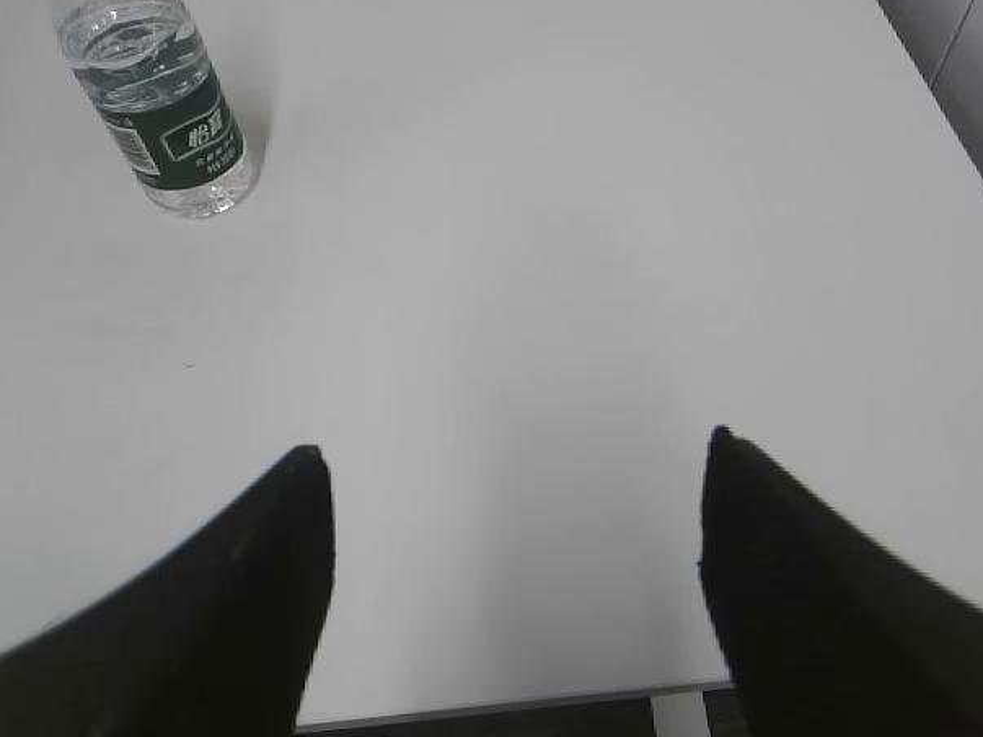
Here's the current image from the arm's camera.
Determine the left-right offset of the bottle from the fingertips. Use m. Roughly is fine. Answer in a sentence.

Seen from the wrist camera, the bottle is offset from the fingertips by 0.16 metres to the left.

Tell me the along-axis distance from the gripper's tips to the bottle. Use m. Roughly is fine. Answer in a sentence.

The remaining forward travel before the fingers are even with the bottle is 0.29 metres.

